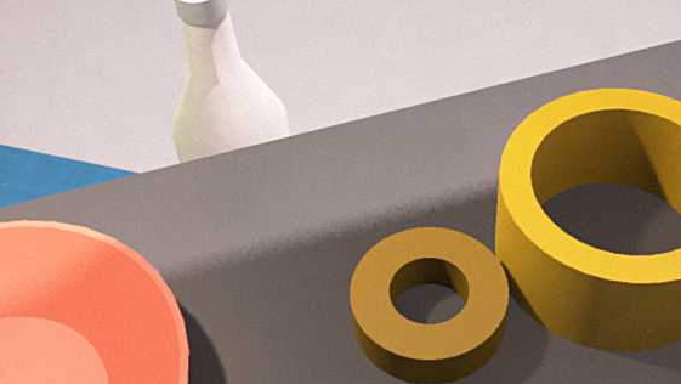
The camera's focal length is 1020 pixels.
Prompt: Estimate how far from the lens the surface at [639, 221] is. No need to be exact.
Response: 443 mm

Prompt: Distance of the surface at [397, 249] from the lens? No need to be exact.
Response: 420 mm

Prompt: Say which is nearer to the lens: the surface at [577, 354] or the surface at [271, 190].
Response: the surface at [577, 354]

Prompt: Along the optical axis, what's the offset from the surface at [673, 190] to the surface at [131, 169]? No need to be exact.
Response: 1441 mm

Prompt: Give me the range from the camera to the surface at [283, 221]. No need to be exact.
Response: 458 mm

